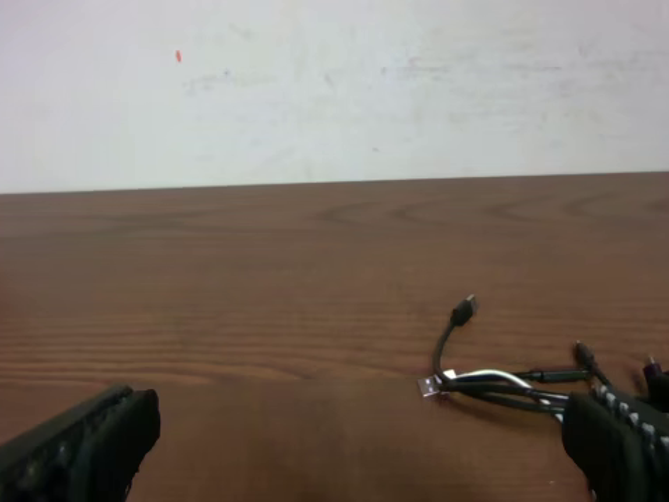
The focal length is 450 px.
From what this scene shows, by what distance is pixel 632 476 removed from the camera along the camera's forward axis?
69 mm

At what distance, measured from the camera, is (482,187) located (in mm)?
571

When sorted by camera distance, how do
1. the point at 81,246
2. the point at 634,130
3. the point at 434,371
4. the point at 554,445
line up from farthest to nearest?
the point at 634,130, the point at 81,246, the point at 434,371, the point at 554,445

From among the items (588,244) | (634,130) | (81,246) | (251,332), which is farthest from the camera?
(634,130)

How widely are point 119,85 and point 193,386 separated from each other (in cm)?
41.2

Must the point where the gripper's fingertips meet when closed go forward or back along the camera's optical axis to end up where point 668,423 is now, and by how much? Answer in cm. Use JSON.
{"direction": "back", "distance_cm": 2.5}

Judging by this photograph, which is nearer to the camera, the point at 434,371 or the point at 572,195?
the point at 434,371

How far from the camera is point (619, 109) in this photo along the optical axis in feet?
1.789

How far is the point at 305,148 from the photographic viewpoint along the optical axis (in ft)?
1.929

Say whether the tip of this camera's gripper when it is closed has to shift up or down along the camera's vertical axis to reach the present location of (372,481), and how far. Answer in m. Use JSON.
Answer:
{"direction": "down", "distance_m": 0.095}

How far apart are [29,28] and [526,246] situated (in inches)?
23.65

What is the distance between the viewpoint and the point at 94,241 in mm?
513

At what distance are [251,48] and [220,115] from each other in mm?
90

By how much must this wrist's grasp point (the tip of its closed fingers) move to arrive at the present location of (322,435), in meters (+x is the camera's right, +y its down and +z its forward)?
(-0.012, 0.080, 0.184)

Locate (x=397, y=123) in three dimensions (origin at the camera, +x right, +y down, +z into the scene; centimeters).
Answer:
(8.0, -16.0, 56.6)

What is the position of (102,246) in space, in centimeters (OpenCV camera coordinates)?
(-24.9, -0.5, 50.3)

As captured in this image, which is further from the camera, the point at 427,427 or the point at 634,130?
the point at 634,130

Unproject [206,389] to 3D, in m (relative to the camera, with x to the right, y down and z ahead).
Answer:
(-0.088, 0.096, 0.319)

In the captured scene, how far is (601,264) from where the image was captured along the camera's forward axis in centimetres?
41.4

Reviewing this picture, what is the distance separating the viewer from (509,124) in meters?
0.561

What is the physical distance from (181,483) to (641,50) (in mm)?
636

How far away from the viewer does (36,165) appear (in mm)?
618

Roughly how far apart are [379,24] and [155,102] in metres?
0.287

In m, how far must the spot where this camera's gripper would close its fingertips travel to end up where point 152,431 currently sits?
0.044

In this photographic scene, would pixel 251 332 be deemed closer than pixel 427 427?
No

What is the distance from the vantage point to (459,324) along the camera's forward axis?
353mm

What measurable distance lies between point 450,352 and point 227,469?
17.0cm
